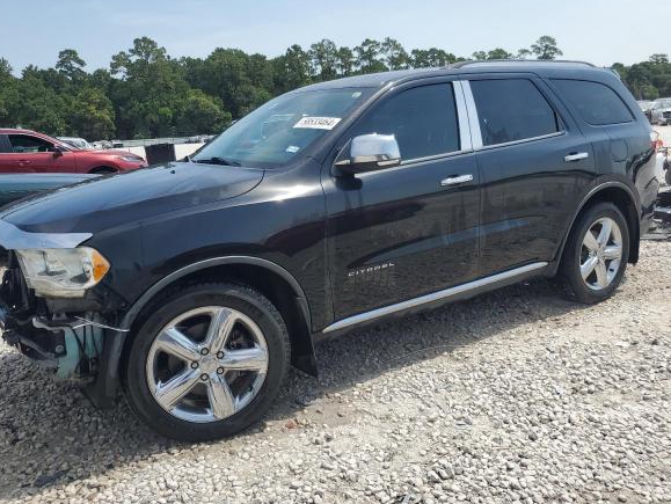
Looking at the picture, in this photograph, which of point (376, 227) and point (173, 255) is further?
point (376, 227)

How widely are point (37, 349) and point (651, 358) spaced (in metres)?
3.53

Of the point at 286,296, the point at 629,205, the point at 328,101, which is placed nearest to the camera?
the point at 286,296

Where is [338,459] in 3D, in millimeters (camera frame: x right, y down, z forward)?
(16, 996, 2707)

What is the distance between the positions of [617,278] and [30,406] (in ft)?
14.3

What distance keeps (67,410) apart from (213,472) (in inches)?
43.1

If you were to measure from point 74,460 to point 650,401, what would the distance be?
3029mm

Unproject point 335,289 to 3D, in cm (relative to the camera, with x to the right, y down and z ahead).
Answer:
(0, 21, 315)

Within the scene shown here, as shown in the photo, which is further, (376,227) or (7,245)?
(376,227)

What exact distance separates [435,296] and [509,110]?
147 cm

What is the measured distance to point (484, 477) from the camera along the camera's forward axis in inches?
99.3

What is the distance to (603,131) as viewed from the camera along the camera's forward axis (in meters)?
4.42

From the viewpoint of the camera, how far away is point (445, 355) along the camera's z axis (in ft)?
12.3

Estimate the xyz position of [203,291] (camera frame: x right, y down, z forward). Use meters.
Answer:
(-0.64, 0.19, 2.73)

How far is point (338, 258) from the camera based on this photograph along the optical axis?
312cm

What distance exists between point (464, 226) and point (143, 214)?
1.99 meters

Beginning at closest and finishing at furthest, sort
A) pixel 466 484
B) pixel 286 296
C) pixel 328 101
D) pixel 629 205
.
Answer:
pixel 466 484, pixel 286 296, pixel 328 101, pixel 629 205

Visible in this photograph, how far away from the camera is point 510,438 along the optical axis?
2.80 metres

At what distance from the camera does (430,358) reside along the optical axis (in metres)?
3.70

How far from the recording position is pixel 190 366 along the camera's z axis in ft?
9.08

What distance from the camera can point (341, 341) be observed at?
13.2 ft

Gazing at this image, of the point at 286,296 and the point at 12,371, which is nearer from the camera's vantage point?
the point at 286,296

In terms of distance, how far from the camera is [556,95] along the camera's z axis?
429 cm
